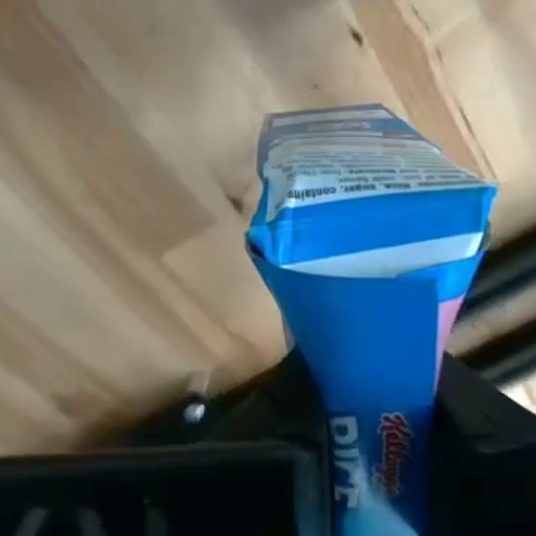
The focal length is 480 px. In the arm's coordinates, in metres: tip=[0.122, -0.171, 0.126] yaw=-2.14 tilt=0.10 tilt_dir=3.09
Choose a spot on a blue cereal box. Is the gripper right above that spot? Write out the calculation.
Blue cereal box: at (371, 255)
Spot straight below the gripper: (367, 350)
Gap right in the image ≈ -0.006 m
Gap up in the image ≈ 0.037 m
Image right, in the arm's axes = (cos(yaw), sin(yaw)) = (cos(-2.14), sin(-2.14)) = (-0.539, -0.842)
Image up, in the arm's axes = (-sin(yaw), cos(yaw)) = (0.842, -0.539)
Move = gap right × image right + gap up × image up = -0.006 × (-0.539, -0.842) + 0.037 × (0.842, -0.539) = (0.034, -0.015) m
Goal = tip + move = (0.122, -0.171) + (0.034, -0.015) = (0.156, -0.186) m
Distance to move = √(0.034² + (-0.015)²) = 0.037 m
Lined up (within 0.02 m)? 0.037 ≥ 0.02, so no
